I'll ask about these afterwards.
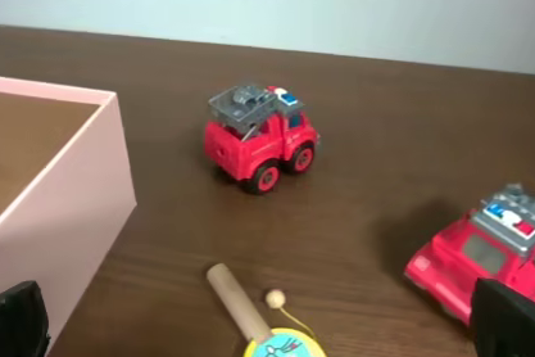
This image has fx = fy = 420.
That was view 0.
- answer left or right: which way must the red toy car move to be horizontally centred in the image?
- Left
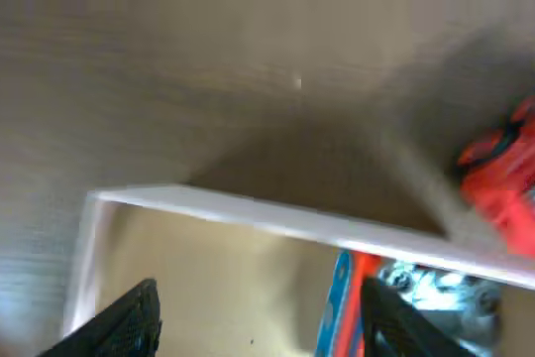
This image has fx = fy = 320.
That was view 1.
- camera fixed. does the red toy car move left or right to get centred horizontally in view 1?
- Left
